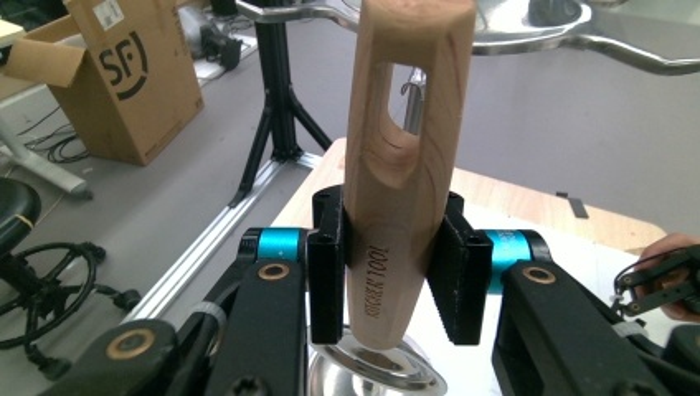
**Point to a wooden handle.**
[400, 165]

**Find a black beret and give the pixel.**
There isn't a black beret in this view.

